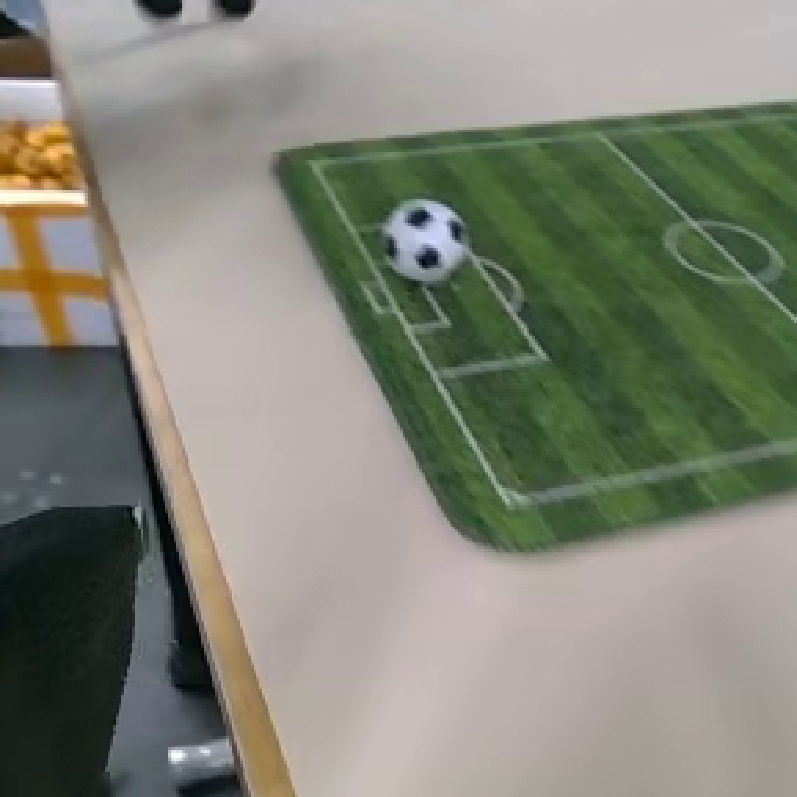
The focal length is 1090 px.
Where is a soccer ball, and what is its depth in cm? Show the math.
Position in the image: (426, 235)
Endpoints: (395, 211), (453, 270)
Size in the image = sqrt((453 - 395)^2 + (270 - 211)^2) = 83 px
Actual size ≈ 2.2 cm
Distance = focal length * actual size / size in the image = 1090 * 2.2 / 83 = 28.9 cm
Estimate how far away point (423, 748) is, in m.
0.185
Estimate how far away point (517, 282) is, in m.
0.305
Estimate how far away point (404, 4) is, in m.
0.489
